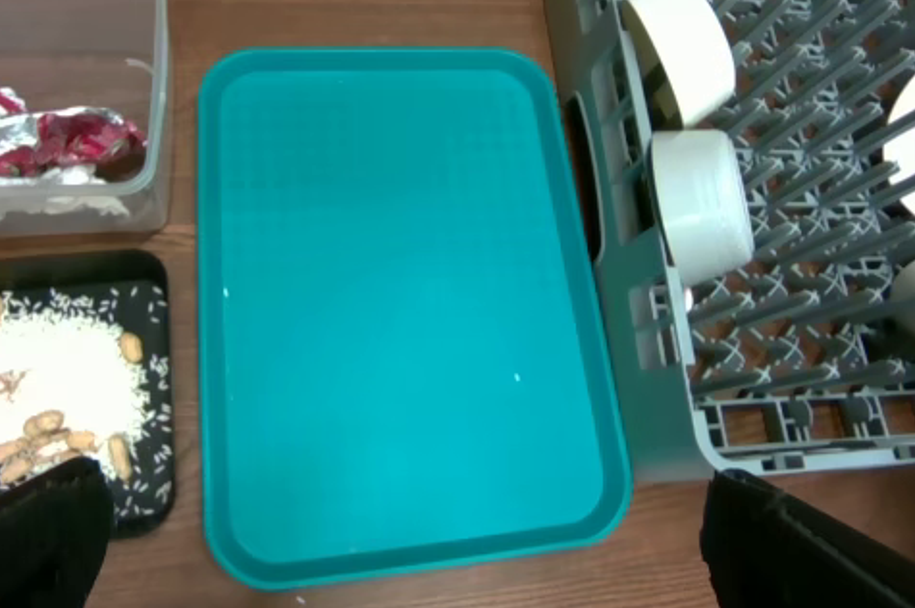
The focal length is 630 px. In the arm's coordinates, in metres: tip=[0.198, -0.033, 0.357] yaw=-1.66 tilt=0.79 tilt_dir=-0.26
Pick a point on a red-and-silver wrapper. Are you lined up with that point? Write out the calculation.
Red-and-silver wrapper: pixel (43, 145)
Going straight down, the gripper lands at: (318, 482)
Error right in the picture ≈ -0.198 m
Error up in the picture ≈ 0.213 m
Picture right, in the arm's axes = (cos(yaw), sin(yaw)) = (cos(-1.66), sin(-1.66)) = (-0.089, -0.996)
Picture up, in the arm's axes = (-sin(yaw), cos(yaw)) = (0.996, -0.089)
Move = error right × picture right + error up × picture up = -0.198 × (-0.089, -0.996) + 0.213 × (0.996, -0.089) = (0.230, 0.178) m
New position = tip + move = (0.198, -0.033) + (0.230, 0.178) = (0.428, 0.145) m
Length of the move = √(0.230² + 0.178²) = 0.291 m
Lined up (within 0.02 m)? 0.291 ≥ 0.02, so no
